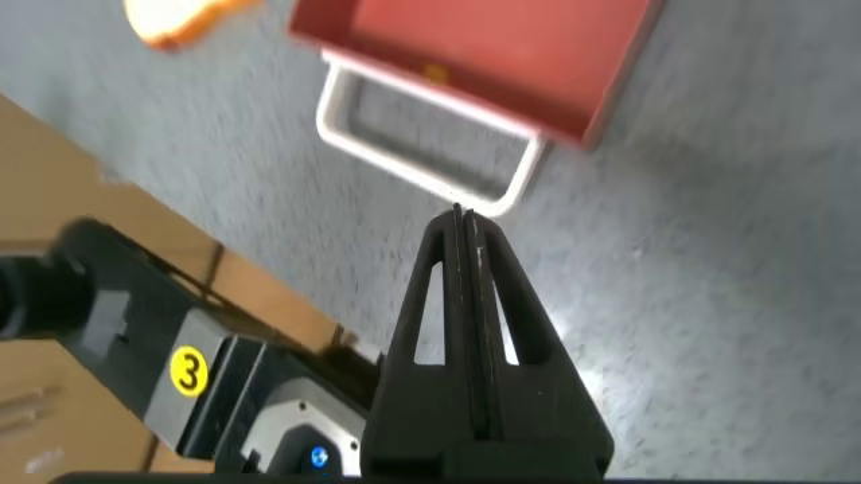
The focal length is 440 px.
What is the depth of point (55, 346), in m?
1.123
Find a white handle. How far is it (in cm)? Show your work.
Pixel: (345, 67)
Edges: (402, 178), (437, 90)
Apparent size = √((437 - 402)² + (178 - 90)²) = 95 px
True size ≈ 6.4 cm
Distance from the camera = focal length × true size / apparent size = 440 × 6.4 / 95 = 29.6 cm
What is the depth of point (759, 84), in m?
0.228
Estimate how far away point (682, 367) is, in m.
0.249
